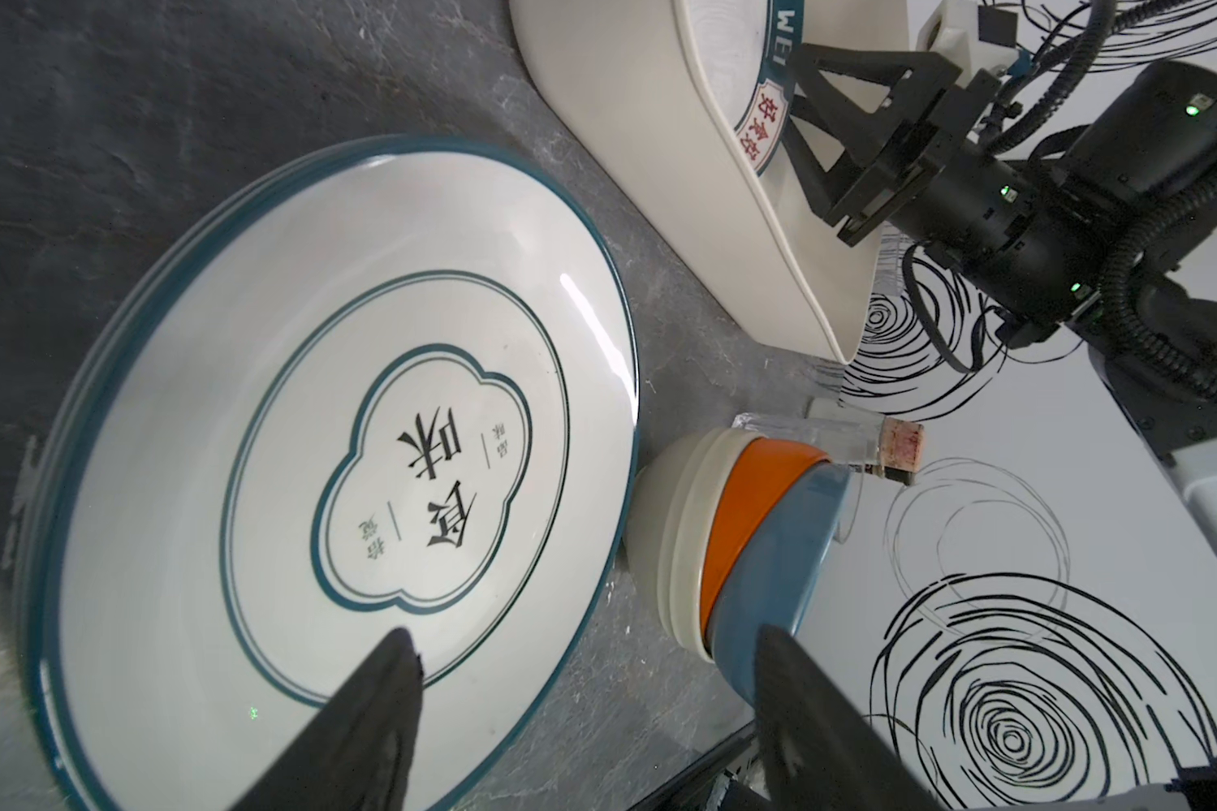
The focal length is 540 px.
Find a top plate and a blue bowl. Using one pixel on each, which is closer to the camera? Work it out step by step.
Top plate: pixel (338, 458), depth ≈ 15.4 cm
Blue bowl: pixel (770, 583), depth ≈ 23.3 cm
Compare the depths: 15.4 < 23.3
Answer: top plate
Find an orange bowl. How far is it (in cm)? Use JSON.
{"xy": [770, 464], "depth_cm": 26.5}
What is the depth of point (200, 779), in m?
0.12
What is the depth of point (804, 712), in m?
0.07
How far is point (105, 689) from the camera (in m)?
0.10
